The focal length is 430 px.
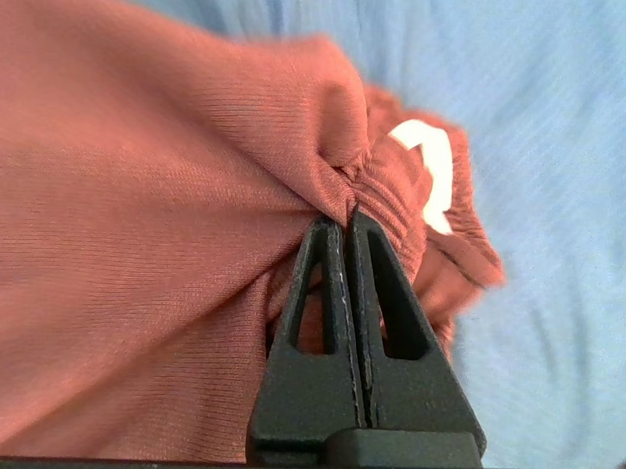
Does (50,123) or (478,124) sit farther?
(478,124)

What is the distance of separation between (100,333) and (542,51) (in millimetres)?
359

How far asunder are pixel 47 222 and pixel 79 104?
0.045 meters

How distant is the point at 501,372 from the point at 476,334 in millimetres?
34

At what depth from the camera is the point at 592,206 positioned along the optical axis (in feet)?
1.118

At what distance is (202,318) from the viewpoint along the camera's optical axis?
159 mm

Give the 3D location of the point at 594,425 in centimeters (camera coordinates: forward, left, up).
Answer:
(32.2, -21.6, -14.7)

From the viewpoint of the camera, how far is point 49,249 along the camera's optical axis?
149 mm

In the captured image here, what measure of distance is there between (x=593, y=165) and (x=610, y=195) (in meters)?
0.030

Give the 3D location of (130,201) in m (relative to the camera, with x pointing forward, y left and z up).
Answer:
(0.153, 0.067, 0.012)

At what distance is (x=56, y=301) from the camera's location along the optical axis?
0.148 metres

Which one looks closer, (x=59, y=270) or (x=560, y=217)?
(x=59, y=270)

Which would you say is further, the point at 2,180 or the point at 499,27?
the point at 499,27

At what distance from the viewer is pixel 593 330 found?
33.1 centimetres

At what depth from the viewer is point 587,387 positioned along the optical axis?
0.324 m

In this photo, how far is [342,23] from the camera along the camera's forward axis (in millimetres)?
246

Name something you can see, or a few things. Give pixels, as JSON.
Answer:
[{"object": "white drawstring", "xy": [433, 172]}]

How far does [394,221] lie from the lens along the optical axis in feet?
0.461
